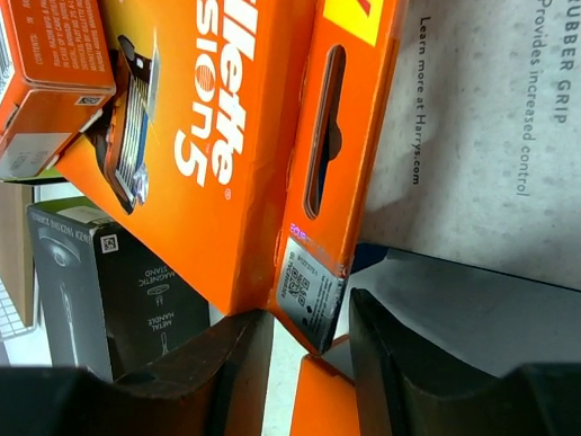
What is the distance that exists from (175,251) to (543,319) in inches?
4.11

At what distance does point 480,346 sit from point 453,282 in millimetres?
20

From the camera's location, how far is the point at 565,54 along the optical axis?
0.073 meters

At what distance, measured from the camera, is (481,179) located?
0.287 feet

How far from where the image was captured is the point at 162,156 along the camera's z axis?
12.9 cm

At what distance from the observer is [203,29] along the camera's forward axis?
106mm

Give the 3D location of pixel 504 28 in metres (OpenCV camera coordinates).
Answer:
(0.039, -0.034, 0.079)

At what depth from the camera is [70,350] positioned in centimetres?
24.3

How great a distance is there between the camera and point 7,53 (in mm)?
124

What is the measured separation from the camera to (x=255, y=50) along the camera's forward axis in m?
0.094

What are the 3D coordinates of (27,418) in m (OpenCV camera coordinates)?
(-0.019, 0.015, 0.032)

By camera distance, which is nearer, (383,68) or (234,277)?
(383,68)

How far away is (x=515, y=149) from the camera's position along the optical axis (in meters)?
0.082

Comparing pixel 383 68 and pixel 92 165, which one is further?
pixel 92 165

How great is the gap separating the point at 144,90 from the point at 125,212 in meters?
0.044

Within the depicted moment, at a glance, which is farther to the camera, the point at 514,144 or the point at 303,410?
the point at 303,410

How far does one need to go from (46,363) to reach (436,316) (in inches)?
20.28

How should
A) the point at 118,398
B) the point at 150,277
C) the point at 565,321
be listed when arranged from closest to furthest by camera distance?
the point at 118,398
the point at 565,321
the point at 150,277

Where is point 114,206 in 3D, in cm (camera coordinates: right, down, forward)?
(-6.2, -0.4, 16.0)

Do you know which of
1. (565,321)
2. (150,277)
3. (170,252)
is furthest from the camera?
(150,277)

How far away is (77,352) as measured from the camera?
0.233 meters

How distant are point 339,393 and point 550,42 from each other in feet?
0.367
